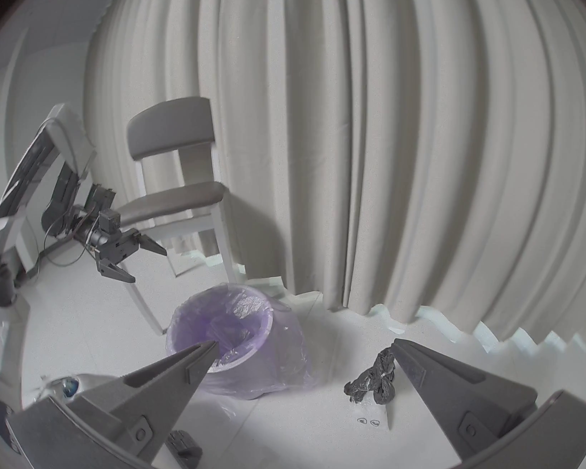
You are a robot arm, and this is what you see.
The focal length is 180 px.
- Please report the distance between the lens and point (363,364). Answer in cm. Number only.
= 43.4
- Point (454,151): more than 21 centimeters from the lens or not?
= Yes.
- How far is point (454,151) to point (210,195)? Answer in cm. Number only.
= 57.5
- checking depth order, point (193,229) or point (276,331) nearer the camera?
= point (276,331)
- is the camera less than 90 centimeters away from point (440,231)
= Yes.
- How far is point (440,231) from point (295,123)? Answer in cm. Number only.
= 45.5
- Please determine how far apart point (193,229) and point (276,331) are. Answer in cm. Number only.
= 34.7
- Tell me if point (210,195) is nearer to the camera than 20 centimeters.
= No.
